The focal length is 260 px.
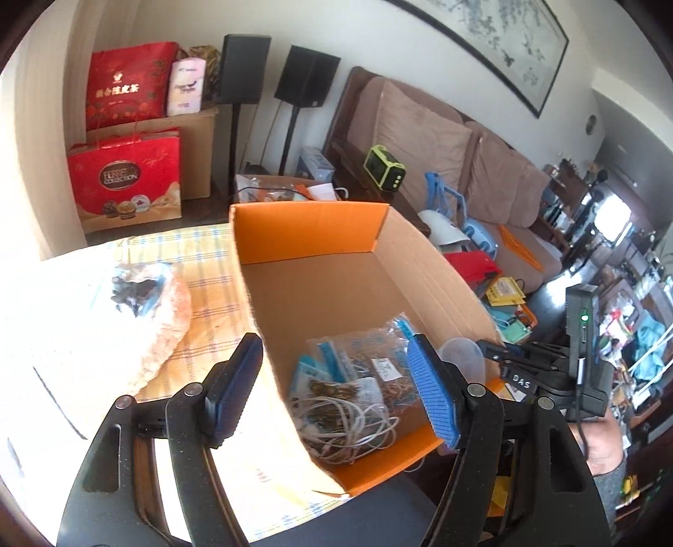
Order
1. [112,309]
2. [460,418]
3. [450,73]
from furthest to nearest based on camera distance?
[450,73] > [112,309] > [460,418]

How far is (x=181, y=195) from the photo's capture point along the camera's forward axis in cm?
64.8

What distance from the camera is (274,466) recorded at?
18.2 centimetres

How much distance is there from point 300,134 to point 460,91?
3.113ft

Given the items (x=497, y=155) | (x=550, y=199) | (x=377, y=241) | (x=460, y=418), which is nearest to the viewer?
(x=460, y=418)

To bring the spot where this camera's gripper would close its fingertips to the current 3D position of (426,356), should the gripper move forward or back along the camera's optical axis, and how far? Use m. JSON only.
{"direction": "back", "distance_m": 0.037}

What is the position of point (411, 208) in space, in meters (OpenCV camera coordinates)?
(0.217, -0.177, 0.692)

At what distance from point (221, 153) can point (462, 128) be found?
1.101 m

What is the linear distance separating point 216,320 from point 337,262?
0.199 metres

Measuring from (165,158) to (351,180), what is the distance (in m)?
0.595

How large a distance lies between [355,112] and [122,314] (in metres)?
1.086

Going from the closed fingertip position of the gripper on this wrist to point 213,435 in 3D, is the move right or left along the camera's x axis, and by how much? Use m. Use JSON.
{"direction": "left", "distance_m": 0.035}

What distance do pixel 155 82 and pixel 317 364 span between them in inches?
27.34

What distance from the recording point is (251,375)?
0.091m

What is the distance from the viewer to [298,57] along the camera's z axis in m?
0.652

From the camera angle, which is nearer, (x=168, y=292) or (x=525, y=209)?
(x=168, y=292)

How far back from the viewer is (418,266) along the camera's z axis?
366 millimetres

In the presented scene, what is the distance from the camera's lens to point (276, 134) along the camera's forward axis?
955 mm

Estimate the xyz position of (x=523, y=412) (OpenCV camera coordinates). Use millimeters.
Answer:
(65, 48, 62)

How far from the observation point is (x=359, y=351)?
0.272 meters

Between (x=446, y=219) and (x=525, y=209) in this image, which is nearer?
(x=446, y=219)

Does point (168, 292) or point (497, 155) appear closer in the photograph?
point (168, 292)

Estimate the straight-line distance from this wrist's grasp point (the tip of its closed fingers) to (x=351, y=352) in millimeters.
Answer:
149

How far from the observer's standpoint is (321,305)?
0.332 meters

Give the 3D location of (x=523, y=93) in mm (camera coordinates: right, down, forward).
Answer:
(1393, -1309, 1172)

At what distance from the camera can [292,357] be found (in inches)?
10.58

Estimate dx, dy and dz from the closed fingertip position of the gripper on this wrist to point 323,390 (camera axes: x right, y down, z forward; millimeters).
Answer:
(-10, 78, 100)
